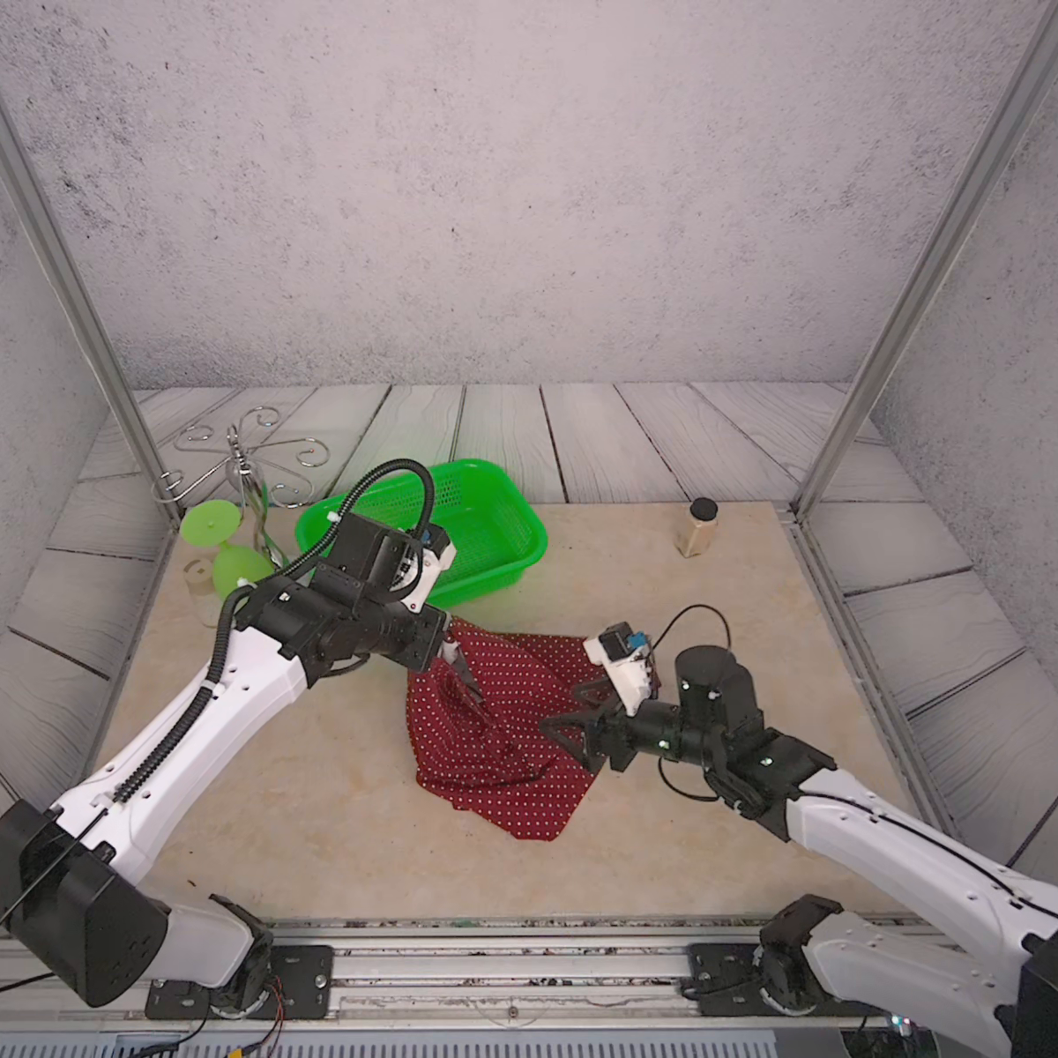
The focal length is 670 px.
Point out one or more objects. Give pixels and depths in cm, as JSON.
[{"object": "small clear glass cup", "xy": [199, 579], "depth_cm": 99.9}, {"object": "small spice jar black lid", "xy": [693, 541], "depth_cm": 112.4}]
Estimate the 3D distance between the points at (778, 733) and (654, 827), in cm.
28.6
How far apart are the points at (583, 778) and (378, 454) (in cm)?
64.1
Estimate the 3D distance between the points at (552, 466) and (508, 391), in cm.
18.2
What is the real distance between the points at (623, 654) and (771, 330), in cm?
62.5
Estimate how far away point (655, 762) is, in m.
0.917
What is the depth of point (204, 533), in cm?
82.2
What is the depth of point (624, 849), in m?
0.843
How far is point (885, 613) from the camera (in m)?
1.054
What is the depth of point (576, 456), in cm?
119.2
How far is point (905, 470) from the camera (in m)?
1.005
